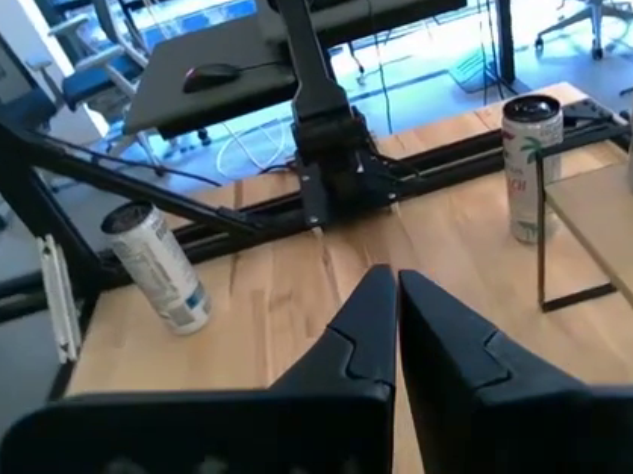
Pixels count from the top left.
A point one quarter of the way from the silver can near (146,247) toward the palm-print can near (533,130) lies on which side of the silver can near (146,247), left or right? right
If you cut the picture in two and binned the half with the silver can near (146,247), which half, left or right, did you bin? left
